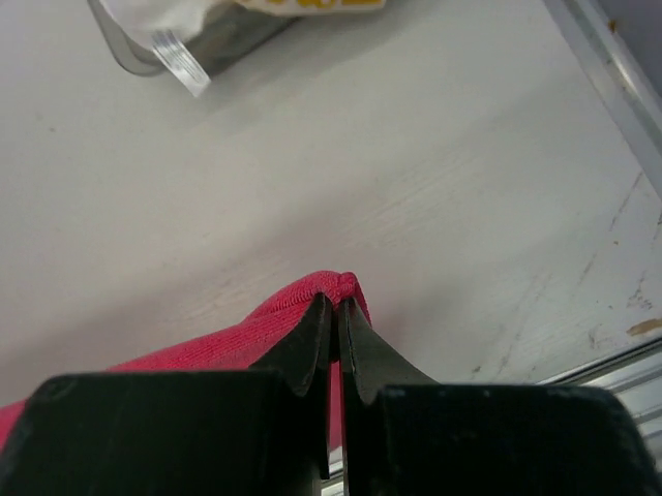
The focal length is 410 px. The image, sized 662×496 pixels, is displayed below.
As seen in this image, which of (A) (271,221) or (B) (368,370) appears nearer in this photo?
(B) (368,370)

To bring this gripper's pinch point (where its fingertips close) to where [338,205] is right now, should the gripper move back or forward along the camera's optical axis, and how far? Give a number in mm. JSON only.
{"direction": "forward", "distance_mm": 261}

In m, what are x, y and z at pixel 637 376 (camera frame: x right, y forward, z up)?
(0.255, 0.344, -0.105)

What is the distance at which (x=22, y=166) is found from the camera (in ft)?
1.684

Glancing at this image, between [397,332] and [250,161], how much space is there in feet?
0.769

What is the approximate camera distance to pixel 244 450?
31 millimetres

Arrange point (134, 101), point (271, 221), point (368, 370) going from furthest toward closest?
point (134, 101)
point (271, 221)
point (368, 370)

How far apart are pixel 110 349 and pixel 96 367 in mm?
31

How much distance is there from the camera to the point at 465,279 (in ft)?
1.251

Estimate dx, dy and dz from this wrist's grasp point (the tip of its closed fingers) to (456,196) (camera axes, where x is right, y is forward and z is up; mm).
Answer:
(112, 233, 72)

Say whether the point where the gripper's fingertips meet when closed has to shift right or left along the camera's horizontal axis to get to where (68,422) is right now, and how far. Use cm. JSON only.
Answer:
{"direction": "left", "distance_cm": 2.0}

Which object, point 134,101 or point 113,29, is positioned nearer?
point 113,29

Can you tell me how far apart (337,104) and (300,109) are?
4.0 centimetres

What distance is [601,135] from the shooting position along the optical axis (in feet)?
1.154

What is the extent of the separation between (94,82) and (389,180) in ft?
1.245

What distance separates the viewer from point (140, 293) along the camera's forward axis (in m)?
0.470

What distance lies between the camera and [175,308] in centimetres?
45.8

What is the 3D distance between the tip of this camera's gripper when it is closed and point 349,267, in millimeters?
260

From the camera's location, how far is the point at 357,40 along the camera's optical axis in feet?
1.327

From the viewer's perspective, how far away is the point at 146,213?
46.7 centimetres

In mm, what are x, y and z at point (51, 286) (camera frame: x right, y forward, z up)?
(-360, 502, -40)

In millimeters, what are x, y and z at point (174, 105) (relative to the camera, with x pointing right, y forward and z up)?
(-187, 457, 168)

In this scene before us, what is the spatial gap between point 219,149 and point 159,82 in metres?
0.113

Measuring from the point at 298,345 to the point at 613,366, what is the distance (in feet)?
1.196

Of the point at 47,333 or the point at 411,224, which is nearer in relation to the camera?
the point at 411,224

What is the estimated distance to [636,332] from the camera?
1.139ft

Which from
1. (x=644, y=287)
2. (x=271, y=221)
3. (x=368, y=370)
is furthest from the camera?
(x=271, y=221)
